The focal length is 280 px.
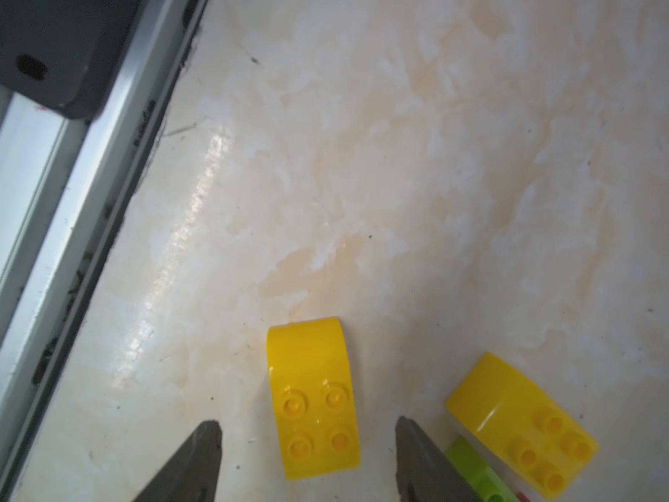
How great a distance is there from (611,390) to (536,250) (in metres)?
0.08

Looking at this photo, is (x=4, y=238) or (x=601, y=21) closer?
(x=4, y=238)

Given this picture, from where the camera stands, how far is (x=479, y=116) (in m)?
0.14

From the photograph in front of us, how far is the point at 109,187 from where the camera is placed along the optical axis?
4.42 inches

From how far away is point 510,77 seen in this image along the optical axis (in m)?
0.14

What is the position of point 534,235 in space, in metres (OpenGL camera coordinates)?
(0.092, 0.006, -0.140)

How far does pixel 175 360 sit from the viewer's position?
0.12m

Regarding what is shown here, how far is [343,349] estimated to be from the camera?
0.357 ft

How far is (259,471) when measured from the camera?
0.12m

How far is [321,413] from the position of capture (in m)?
0.10

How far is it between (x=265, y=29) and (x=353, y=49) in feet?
0.12

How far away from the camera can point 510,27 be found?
13.6 centimetres

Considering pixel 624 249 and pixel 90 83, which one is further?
pixel 624 249

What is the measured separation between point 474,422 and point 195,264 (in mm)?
136

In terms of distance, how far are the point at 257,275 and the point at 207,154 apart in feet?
0.17

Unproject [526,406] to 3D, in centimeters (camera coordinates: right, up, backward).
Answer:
(7.9, -6.1, -12.2)

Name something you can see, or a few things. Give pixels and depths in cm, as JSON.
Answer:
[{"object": "lime brick", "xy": [474, 469], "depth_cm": 12.1}, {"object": "yellow lego brick", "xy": [313, 400], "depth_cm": 10.3}]
